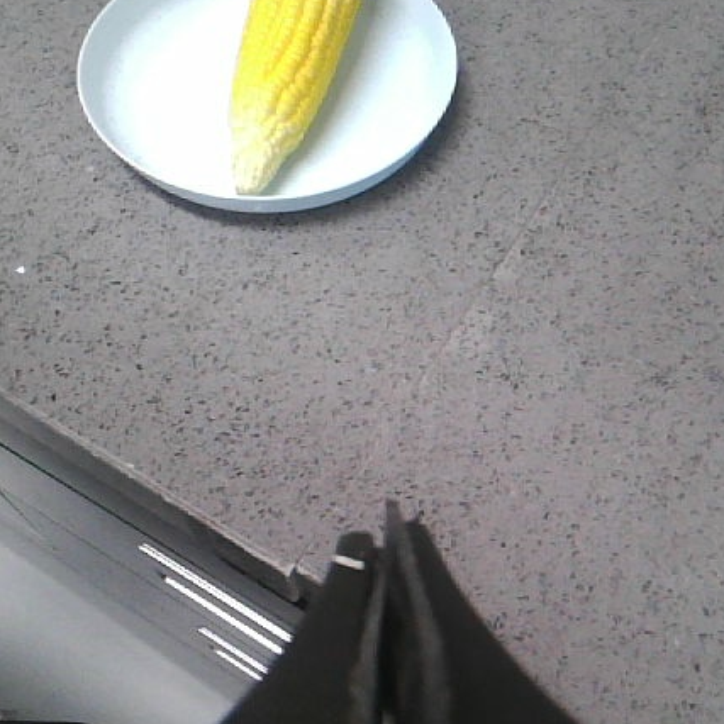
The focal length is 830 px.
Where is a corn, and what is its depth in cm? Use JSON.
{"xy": [300, 19], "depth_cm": 38.3}
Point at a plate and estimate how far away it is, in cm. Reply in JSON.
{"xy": [161, 44], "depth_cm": 43.6}
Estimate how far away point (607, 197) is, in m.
0.393
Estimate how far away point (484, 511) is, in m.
0.313
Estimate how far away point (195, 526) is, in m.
0.320
